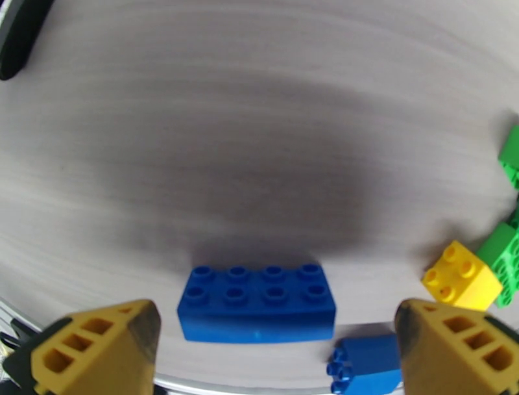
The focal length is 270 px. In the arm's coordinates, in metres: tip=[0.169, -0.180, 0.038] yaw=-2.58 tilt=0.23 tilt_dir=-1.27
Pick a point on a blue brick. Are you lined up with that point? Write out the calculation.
Blue brick: pixel (237, 305)
Where the gripper would land: (276, 311)
Gap right in the image: about -0.015 m
Gap up in the image: about 0.000 m
Image right, in the arm's axes = (cos(yaw), sin(yaw)) = (cos(-2.58), sin(-2.58)) = (-0.846, -0.533)
Image up, in the arm's axes = (-sin(yaw), cos(yaw)) = (0.533, -0.846)
Move = gap right * image right + gap up * image up = -0.015 * (-0.846, -0.533) + 0.000 * (0.533, -0.846) = (0.013, 0.008) m
Target = tip + move = (0.169, -0.180) + (0.013, 0.008) = (0.182, -0.172) m
Length of the move = sqrt(0.013^2 + 0.008^2) = 0.015 m
Lined up (within 0.02 m)? 0.015 < 0.02, so yes
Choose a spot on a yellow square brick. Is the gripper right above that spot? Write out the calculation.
Yellow square brick: pixel (460, 280)
Where the gripper would land: (276, 311)
Gap right in the image: about 0.095 m
Gap up in the image: about -0.002 m
Image right, in the arm's axes = (cos(yaw), sin(yaw)) = (cos(-2.58), sin(-2.58)) = (-0.846, -0.533)
Image up, in the arm's axes = (-sin(yaw), cos(yaw)) = (0.533, -0.846)
Move = gap right * image right + gap up * image up = 0.095 * (-0.846, -0.533) + (-0.002) * (0.533, -0.846) = (-0.081, -0.049) m
Target = tip + move = (0.169, -0.180) + (-0.081, -0.049) = (0.088, -0.229) m
Length of the move = sqrt((-0.081)^2 + (-0.049)^2) = 0.095 m
Lined up (within 0.02 m)? 0.095 >= 0.02, so no
